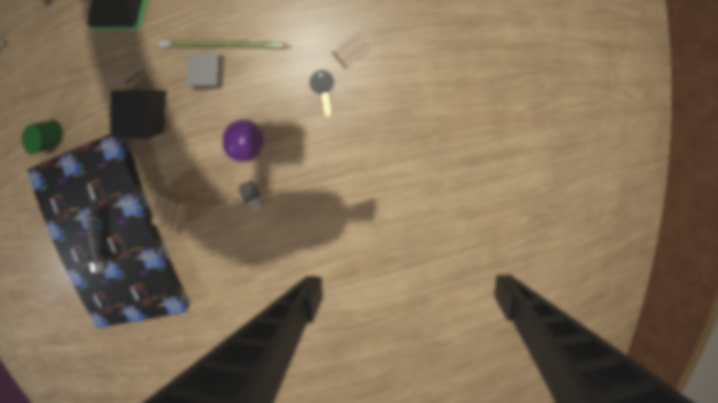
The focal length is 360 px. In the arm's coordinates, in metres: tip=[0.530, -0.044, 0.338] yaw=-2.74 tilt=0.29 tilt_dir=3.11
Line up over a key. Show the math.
Key: pixel (323, 85)
Spot straight below the gripper: (338, 159)
Error right in the picture ≈ -0.014 m
Error up in the picture ≈ 0.080 m
Picture right, in the arm's axes = (cos(yaw), sin(yaw)) = (cos(-2.74), sin(-2.74)) = (-0.920, -0.391)
Picture up, in the arm's axes = (-sin(yaw), cos(yaw)) = (0.391, -0.920)
Move = error right × picture right + error up × picture up = -0.014 × (-0.920, -0.391) + 0.080 × (0.391, -0.920) = (0.044, -0.068) m
Goal = tip + move = (0.530, -0.044) + (0.044, -0.068) = (0.574, -0.112) m
Length of the move = √(0.044² + (-0.068)²) = 0.081 m
Already lined up (within 0.02 m)? 0.081 ≥ 0.02, so no
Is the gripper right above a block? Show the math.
Block: pixel (351, 49)
Spot straight below the gripper: (338, 159)
Error right in the picture ≈ 0.014 m
Error up in the picture ≈ 0.115 m
Picture right, in the arm's axes = (cos(yaw), sin(yaw)) = (cos(-2.74), sin(-2.74)) = (-0.920, -0.391)
Picture up, in the arm's axes = (-sin(yaw), cos(yaw)) = (0.391, -0.920)
Move = error right × picture right + error up × picture up = 0.014 × (-0.920, -0.391) + 0.115 × (0.391, -0.920) = (0.032, -0.111) m
Goal = tip + move = (0.530, -0.044) + (0.032, -0.111) = (0.562, -0.155) m
Length of the move = √(0.032² + (-0.111)²) = 0.116 m
Lined up (within 0.02 m)? 0.116 ≥ 0.02, so no
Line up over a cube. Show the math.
Cube: pixel (205, 70)
Spot straight below the gripper: (338, 159)
Error right in the picture ≈ -0.129 m
Error up in the picture ≈ 0.103 m
Picture right, in the arm's axes = (cos(yaw), sin(yaw)) = (cos(-2.74), sin(-2.74)) = (-0.920, -0.391)
Picture up, in the arm's axes = (-sin(yaw), cos(yaw)) = (0.391, -0.920)
Move = error right × picture right + error up × picture up = -0.129 × (-0.920, -0.391) + 0.103 × (0.391, -0.920) = (0.159, -0.044) m
Goal = tip + move = (0.530, -0.044) + (0.159, -0.044) = (0.689, -0.088) m
Length of the move = √(0.159² + (-0.044)²) = 0.165 m
Already lined up (within 0.02 m)? 0.165 ≥ 0.02, so no
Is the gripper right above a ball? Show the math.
Ball: pixel (242, 141)
Spot straight below the gripper: (338, 159)
Error right in the picture ≈ -0.093 m
Error up in the picture ≈ 0.033 m
Picture right, in the arm's axes = (cos(yaw), sin(yaw)) = (cos(-2.74), sin(-2.74)) = (-0.920, -0.391)
Picture up, in the arm's axes = (-sin(yaw), cos(yaw)) = (0.391, -0.920)
Move = error right × picture right + error up × picture up = -0.093 × (-0.920, -0.391) + 0.033 × (0.391, -0.920) = (0.098, 0.006) m
Goal = tip + move = (0.530, -0.044) + (0.098, 0.006) = (0.628, -0.038) m
Length of the move = √(0.098² + 0.006²) = 0.098 m
Lined up (within 0.02 m)? 0.098 ≥ 0.02, so no
